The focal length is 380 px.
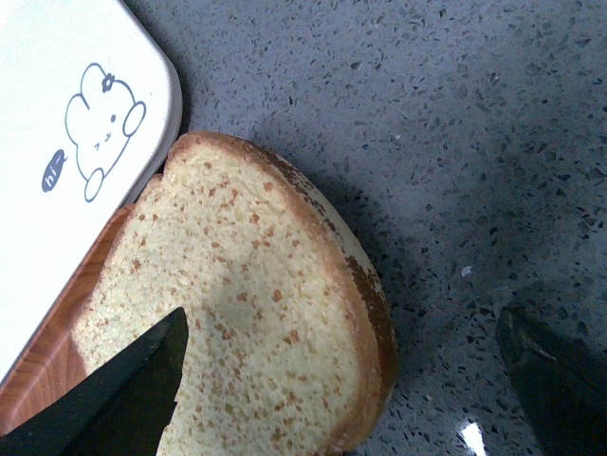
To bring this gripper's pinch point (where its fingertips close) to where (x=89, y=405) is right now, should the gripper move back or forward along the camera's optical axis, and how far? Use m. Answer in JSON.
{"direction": "back", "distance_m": 0.035}

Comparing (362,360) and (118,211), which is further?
(118,211)

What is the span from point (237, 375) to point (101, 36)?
0.692 feet

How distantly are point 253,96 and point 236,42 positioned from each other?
2.9 cm

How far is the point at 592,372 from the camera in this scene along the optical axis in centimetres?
7.5

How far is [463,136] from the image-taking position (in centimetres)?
11.0

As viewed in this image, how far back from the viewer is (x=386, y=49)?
125mm

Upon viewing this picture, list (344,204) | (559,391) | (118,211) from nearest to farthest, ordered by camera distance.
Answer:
(559,391)
(344,204)
(118,211)

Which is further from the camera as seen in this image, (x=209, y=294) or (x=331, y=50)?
(x=331, y=50)

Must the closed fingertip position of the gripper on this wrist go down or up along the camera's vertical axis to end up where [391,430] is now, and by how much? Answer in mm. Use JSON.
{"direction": "down", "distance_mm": 39}

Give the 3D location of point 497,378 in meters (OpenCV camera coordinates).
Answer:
(0.052, 0.040, 0.101)

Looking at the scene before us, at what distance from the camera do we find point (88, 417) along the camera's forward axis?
0.206 ft

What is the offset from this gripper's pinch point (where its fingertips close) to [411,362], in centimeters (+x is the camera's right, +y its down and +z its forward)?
(2.4, 1.7, 1.3)

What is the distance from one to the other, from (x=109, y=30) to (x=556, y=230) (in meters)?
0.237

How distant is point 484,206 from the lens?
106 mm

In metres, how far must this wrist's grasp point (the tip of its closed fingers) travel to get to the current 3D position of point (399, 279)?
0.029

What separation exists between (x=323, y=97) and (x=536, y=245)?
84mm

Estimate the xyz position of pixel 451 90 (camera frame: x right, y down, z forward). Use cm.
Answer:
(4.4, -4.3, 11.3)

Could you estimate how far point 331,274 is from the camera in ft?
0.286

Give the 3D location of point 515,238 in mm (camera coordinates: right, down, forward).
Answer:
(57, 2, 101)

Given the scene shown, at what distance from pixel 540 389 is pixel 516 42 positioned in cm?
9.1

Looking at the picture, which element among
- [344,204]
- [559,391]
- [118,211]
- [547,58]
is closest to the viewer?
[559,391]

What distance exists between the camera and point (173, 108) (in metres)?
0.165

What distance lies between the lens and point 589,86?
0.095 m

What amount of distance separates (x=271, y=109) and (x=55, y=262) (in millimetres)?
171

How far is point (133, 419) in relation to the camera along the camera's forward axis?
0.074 meters

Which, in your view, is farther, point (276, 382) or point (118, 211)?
point (118, 211)
